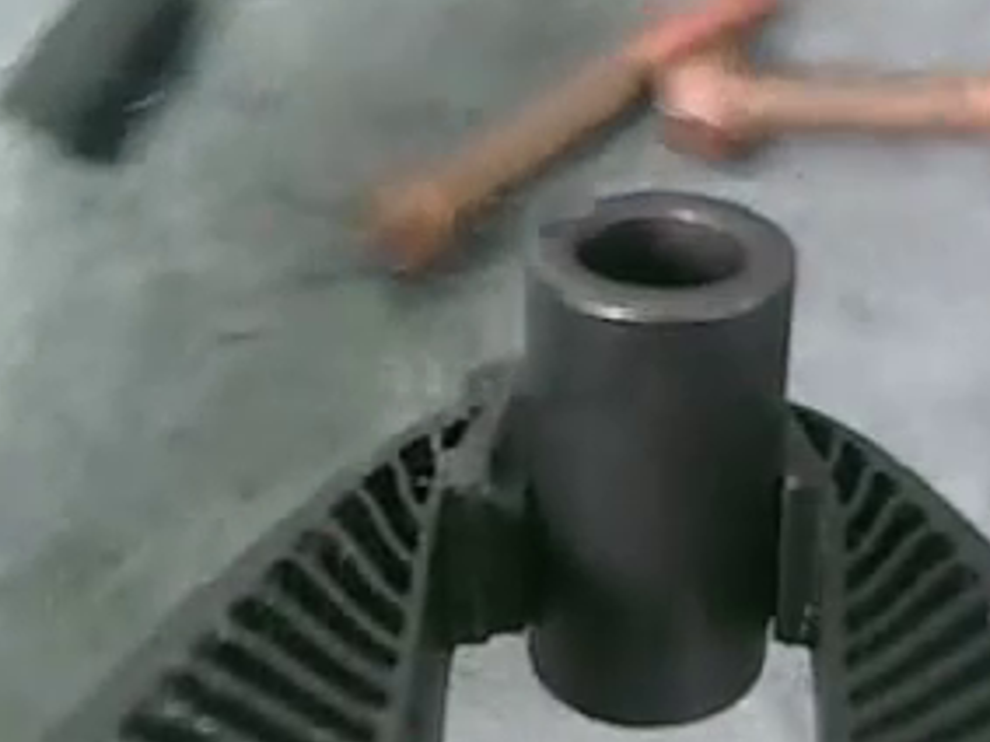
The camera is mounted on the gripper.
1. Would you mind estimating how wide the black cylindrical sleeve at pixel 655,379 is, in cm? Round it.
2
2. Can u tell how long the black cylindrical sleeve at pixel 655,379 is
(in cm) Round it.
4
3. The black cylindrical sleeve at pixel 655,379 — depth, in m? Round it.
0.11
